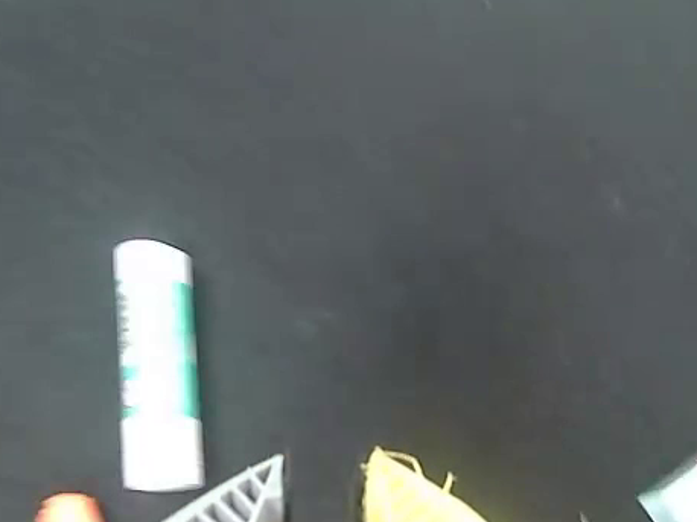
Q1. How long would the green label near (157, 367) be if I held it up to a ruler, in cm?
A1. 7.9 cm

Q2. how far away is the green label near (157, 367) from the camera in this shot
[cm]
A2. 21.4 cm

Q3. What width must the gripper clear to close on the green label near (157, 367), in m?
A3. 0.024 m

